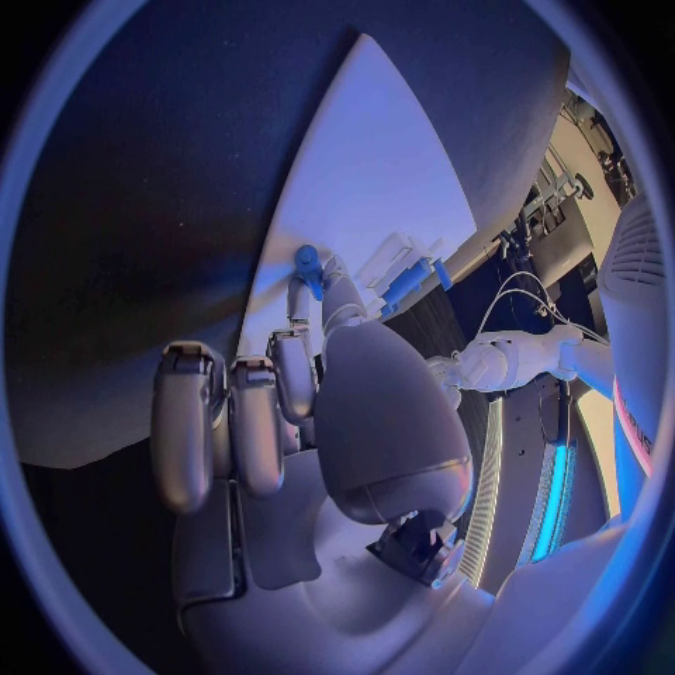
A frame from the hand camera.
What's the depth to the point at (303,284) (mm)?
121 mm
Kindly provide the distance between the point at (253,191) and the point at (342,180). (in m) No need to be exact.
0.04 m
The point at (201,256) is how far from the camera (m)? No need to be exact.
0.07 m
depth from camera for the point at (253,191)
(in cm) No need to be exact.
6 cm
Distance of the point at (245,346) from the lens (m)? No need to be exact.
0.17 m
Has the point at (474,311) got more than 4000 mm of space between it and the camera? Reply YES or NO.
NO
